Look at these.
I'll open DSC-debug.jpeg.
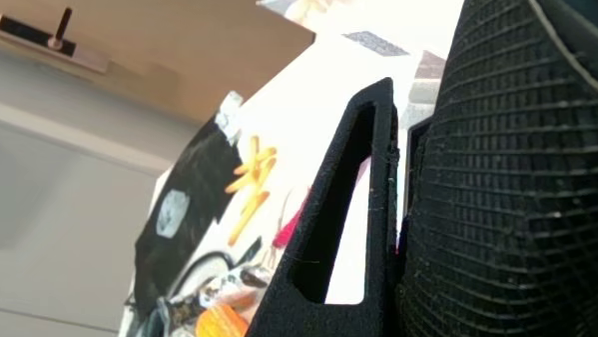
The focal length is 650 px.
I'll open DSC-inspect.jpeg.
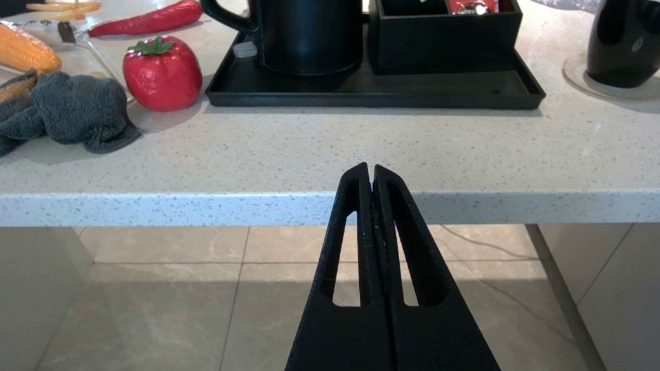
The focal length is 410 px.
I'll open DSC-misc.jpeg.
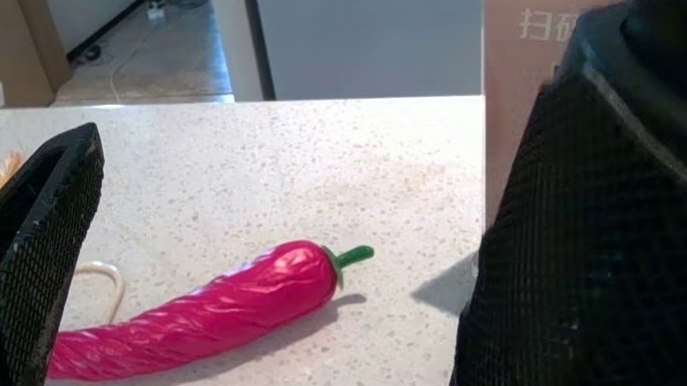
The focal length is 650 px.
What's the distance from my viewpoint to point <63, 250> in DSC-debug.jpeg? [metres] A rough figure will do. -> 2.0 m
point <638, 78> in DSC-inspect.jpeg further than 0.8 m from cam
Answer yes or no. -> No
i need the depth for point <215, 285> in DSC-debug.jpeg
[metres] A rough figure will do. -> 0.7 m
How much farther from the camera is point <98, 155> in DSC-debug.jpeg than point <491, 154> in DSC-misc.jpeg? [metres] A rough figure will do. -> 1.9 m
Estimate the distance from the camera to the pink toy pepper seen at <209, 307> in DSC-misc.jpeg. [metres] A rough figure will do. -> 0.3 m
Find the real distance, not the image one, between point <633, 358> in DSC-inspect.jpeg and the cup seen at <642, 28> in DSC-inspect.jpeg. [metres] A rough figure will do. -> 0.8 m
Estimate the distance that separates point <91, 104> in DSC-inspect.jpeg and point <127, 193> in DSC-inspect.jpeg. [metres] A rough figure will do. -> 0.1 m
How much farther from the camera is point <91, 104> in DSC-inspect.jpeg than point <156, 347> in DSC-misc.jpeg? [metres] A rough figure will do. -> 0.1 m
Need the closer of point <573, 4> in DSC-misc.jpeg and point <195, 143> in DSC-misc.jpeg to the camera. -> Point <573, 4> in DSC-misc.jpeg
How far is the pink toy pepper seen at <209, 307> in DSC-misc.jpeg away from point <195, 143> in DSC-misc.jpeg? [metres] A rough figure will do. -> 0.2 m
